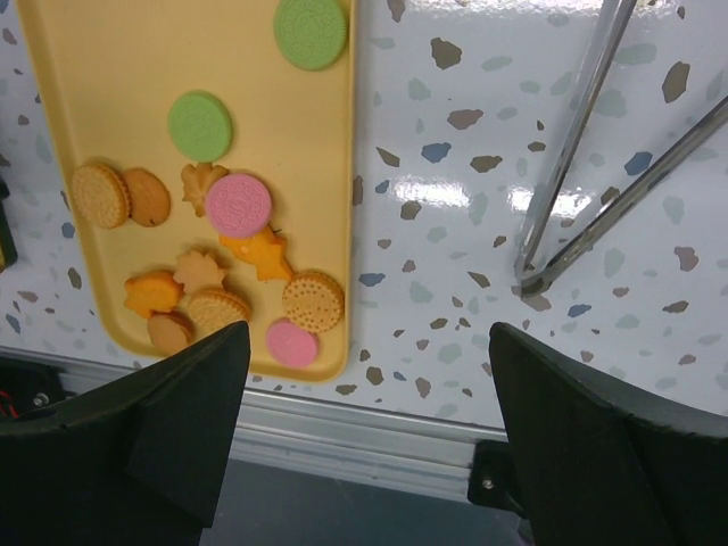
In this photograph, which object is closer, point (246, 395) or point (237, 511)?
point (246, 395)

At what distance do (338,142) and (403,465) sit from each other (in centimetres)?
28.8

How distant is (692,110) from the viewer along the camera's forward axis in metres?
0.249

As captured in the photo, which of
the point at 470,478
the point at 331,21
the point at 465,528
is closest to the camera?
the point at 331,21

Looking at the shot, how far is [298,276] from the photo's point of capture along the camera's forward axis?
333 mm

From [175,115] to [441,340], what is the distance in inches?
9.73

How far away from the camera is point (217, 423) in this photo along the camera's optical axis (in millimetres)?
119

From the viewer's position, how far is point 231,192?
0.304 metres

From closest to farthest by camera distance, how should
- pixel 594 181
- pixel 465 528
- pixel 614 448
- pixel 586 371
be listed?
pixel 614 448 < pixel 586 371 < pixel 594 181 < pixel 465 528

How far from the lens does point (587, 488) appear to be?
0.084 meters

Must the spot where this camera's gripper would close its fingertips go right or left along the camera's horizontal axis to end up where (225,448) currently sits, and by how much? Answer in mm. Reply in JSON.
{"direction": "left", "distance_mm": 40}

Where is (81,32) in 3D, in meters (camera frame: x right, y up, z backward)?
(-0.192, 0.163, -0.291)

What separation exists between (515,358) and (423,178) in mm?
192

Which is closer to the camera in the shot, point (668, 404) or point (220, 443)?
point (668, 404)

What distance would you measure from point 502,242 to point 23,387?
0.483 meters

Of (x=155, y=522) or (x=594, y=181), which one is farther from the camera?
(x=594, y=181)

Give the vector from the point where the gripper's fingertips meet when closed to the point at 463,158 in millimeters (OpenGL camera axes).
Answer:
(59, 95, -134)

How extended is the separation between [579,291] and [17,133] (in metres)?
0.430

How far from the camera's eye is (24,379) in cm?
44.1

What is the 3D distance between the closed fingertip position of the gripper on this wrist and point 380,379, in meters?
0.233

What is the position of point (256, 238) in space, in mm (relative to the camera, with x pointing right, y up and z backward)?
(-82, 29, -315)

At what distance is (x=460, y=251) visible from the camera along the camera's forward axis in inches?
12.27

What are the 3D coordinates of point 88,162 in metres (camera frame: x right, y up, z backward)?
(-0.213, 0.088, -0.331)

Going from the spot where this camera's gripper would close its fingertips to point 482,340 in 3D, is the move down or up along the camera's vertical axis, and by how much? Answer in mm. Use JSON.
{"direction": "down", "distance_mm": 28}

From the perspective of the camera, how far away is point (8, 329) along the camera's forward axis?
430mm

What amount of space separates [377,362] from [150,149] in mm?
233

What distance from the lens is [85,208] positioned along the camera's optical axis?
332mm
